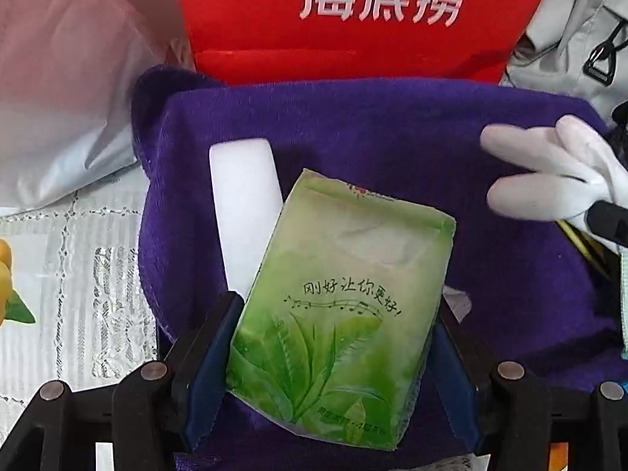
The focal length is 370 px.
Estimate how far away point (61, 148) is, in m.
0.16
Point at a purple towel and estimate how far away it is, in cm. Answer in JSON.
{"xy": [404, 139], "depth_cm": 24.0}
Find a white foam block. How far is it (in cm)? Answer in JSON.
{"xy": [248, 201], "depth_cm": 15.2}
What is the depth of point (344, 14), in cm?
18.7
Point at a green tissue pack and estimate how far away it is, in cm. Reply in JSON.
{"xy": [331, 336], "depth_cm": 9.5}
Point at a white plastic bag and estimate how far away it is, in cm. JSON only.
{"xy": [37, 31], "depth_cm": 10.9}
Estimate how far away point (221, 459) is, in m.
0.12
